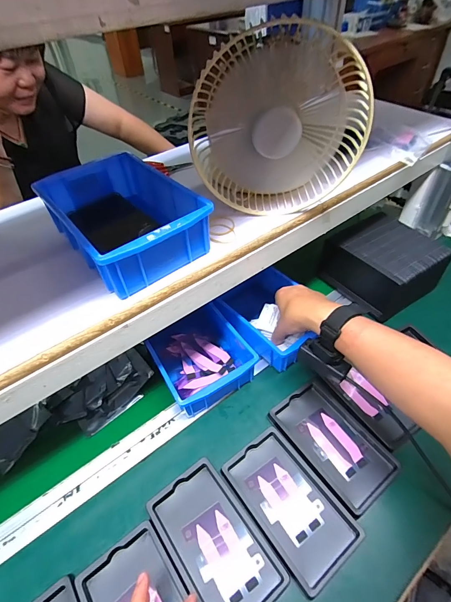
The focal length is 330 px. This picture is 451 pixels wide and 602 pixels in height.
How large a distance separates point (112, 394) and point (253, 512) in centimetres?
25.9

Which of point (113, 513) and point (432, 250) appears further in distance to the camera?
point (432, 250)

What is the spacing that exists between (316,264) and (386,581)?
48.4 cm

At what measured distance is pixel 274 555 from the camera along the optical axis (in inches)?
14.46

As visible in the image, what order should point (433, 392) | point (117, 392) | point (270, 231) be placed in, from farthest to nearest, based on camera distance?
point (117, 392)
point (270, 231)
point (433, 392)

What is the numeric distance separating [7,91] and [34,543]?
2.487 feet

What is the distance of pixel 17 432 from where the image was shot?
46.9 cm

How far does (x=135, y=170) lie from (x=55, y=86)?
57.6cm

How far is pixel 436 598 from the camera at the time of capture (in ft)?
2.029

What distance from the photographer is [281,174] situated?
440mm

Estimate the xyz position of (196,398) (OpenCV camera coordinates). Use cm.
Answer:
(-4.0, 13.3, 44.5)

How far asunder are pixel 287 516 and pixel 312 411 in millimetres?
141

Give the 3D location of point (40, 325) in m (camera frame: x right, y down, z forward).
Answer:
(-0.191, 0.025, 0.336)

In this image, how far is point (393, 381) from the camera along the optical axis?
35.6 cm

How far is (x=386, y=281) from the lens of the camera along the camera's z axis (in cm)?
53.6

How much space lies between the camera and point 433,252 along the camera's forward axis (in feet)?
1.833

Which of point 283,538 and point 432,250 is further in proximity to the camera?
point 432,250

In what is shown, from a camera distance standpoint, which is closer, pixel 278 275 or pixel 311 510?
pixel 311 510

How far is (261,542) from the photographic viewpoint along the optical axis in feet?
1.234

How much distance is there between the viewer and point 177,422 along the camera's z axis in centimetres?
48.5

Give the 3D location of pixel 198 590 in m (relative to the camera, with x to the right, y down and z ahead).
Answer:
(-0.029, 0.310, 0.348)

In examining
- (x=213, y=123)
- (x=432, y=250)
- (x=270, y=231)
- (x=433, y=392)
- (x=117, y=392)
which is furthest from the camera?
(x=432, y=250)

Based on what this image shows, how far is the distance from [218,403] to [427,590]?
0.600 meters
